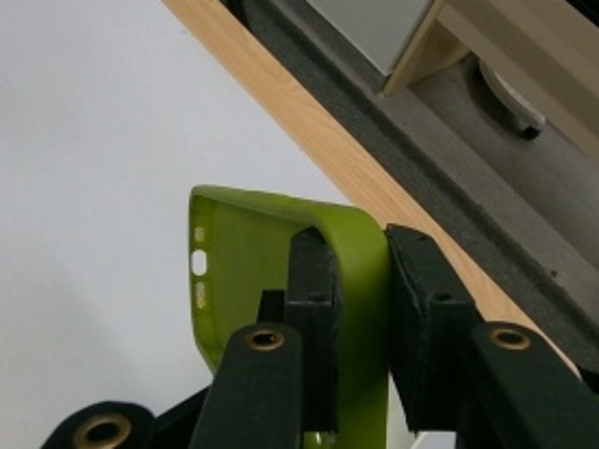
### What's the range from the camera to the spot at (495, 217)? No need to be exact.
155 cm.

### What's the range from the camera to the spot at (448, 285)? No need to be exact.
8 cm.

### What's the range from the camera to the spot at (495, 317)? No need to be exact.
50 cm.

### What's the range from the camera to the spot at (359, 14)? No need to be exact.
160 cm.

### What's the range from the camera to the spot at (511, 159)? No need to be exact.
176 cm.

